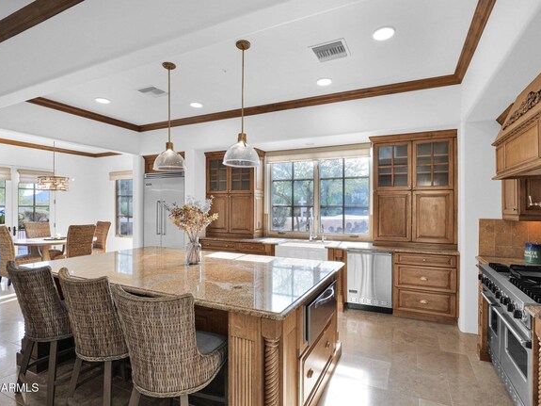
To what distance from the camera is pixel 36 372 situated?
2566mm

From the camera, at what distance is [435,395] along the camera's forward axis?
7.61 feet

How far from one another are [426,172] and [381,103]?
3.62 ft

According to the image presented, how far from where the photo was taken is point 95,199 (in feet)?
26.7

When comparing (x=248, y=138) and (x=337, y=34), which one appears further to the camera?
(x=248, y=138)

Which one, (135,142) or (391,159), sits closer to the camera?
(391,159)

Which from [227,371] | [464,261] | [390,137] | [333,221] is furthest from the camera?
[333,221]

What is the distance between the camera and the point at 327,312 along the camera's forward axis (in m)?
2.42

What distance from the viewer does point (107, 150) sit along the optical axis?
17.2 ft

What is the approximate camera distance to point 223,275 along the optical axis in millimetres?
2359

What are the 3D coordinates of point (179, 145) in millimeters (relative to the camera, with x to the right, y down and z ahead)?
(-1628, -1024, 5379)

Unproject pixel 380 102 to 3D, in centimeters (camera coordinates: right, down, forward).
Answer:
(141, -129, 384)

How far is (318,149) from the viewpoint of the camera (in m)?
5.07

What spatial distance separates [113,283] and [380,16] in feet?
9.27

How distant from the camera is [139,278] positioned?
2.25m

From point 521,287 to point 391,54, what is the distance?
2296 millimetres

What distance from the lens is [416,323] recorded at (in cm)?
371

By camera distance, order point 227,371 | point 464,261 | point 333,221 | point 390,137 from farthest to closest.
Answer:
point 333,221
point 390,137
point 464,261
point 227,371

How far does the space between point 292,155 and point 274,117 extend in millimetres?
920

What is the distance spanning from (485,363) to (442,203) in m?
1.87

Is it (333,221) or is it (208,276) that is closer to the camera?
(208,276)

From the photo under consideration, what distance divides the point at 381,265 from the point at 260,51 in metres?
2.97

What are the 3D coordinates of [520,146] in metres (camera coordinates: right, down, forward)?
(1.91, -0.43, 2.29)
